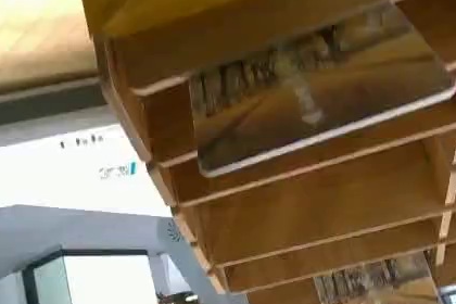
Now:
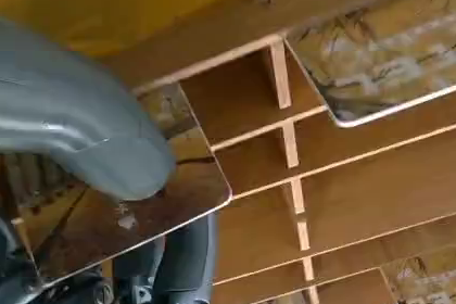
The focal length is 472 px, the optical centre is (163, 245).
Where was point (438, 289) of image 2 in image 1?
out of view
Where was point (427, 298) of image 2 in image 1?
out of view
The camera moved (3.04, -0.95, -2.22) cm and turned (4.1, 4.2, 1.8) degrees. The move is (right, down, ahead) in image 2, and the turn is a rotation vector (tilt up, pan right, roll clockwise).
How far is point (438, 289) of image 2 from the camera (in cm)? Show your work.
Match in image 1: out of view, so can't triangulate
Depth by eye ≈ 22.2 cm
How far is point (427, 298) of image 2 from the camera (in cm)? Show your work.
Match in image 1: out of view, so can't triangulate
Depth by eye ≈ 22.1 cm
